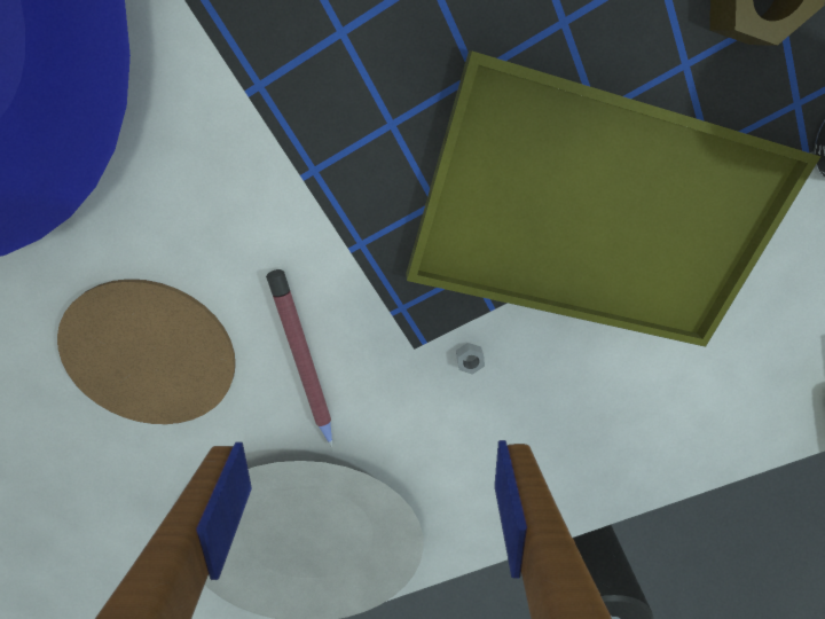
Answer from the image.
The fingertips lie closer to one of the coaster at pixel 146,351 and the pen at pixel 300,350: the pen.
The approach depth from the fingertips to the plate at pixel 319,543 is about 17.8 centimetres.
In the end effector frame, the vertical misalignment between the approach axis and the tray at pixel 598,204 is 1.2 centimetres up.
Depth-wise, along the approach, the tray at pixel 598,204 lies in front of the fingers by 18.3 centimetres.
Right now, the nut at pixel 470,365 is 20.7 centimetres from the gripper tips.
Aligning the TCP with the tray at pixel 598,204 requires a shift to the right.
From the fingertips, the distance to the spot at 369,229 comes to 18.1 centimetres.
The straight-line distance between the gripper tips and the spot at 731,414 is 33.3 centimetres.
